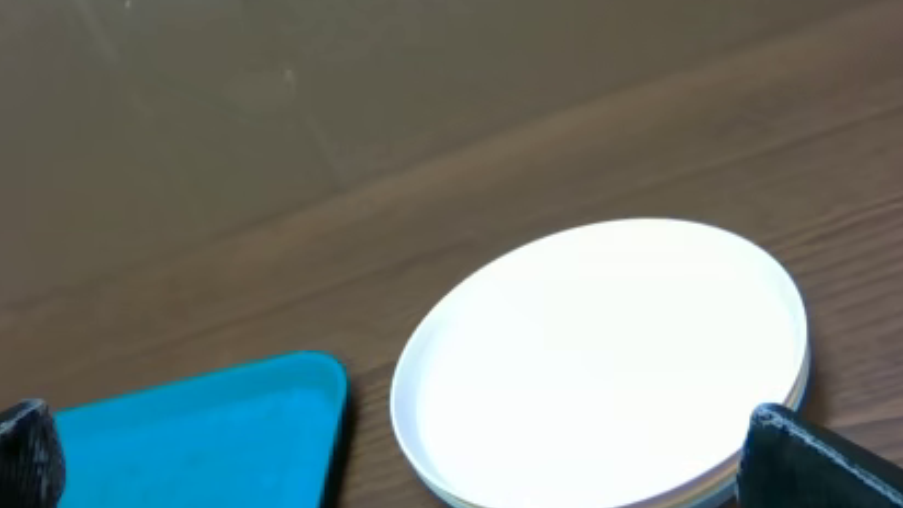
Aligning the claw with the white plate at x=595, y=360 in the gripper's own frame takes 9.4 cm to the right and 14.9 cm down.
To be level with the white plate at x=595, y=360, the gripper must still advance 20.4 cm.
